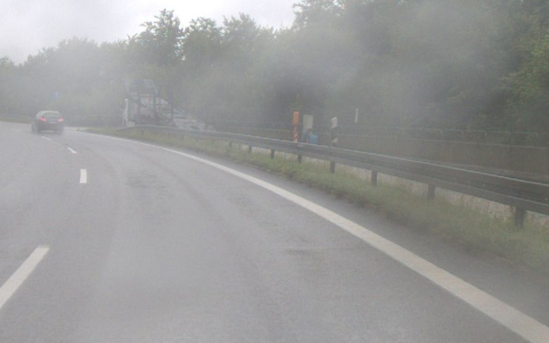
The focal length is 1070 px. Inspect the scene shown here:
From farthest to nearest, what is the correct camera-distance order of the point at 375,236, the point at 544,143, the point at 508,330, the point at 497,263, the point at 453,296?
the point at 544,143, the point at 375,236, the point at 497,263, the point at 453,296, the point at 508,330

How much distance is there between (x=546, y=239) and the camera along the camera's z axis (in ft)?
38.3

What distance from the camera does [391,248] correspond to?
499 inches

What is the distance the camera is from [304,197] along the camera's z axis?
20214mm

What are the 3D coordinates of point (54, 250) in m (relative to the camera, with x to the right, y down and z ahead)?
(-2.53, 0.87, 12.30)

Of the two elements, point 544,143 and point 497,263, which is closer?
point 497,263

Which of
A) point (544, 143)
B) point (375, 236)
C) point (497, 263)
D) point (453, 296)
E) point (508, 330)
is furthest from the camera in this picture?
point (544, 143)

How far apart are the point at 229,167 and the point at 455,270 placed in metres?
20.3

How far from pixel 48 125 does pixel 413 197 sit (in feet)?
187

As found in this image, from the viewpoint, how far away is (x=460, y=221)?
44.5 ft

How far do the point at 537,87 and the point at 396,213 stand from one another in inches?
839

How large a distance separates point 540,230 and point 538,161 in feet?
66.5

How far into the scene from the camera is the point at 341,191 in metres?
20.5

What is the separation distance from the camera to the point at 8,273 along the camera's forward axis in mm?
10335

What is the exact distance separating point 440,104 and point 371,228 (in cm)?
3706

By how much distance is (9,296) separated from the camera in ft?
30.1

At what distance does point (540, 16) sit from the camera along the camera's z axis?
5477 cm

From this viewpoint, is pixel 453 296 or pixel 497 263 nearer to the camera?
pixel 453 296

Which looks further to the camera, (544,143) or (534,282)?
(544,143)

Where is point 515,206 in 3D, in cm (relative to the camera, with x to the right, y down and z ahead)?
(303, 42, 1365)

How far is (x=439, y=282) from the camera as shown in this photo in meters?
10.1

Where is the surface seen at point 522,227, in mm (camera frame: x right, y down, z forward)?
(2911, 616, 12770)

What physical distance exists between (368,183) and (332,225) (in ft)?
19.1
